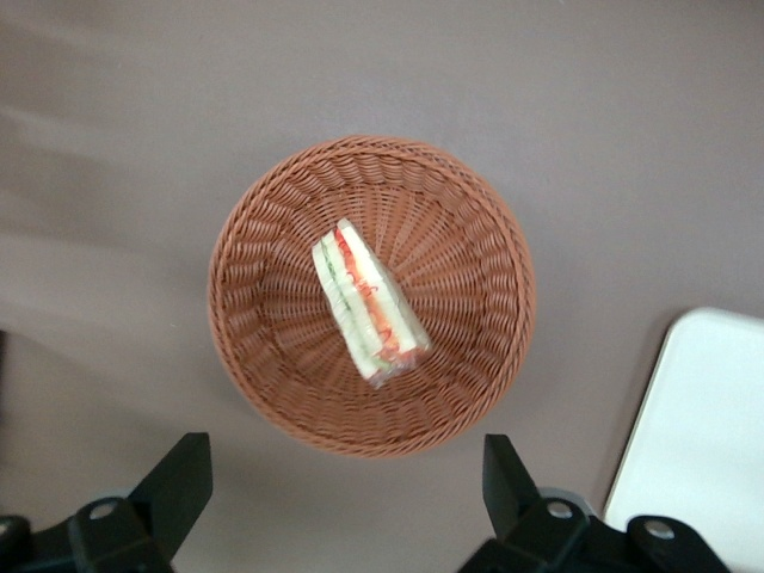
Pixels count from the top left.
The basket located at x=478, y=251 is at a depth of 440 millimeters.
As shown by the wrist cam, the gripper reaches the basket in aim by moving up.
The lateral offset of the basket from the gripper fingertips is 102 millimeters right.
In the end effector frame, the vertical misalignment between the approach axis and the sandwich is 9 millimeters up.
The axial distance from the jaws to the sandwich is 207 millimeters.
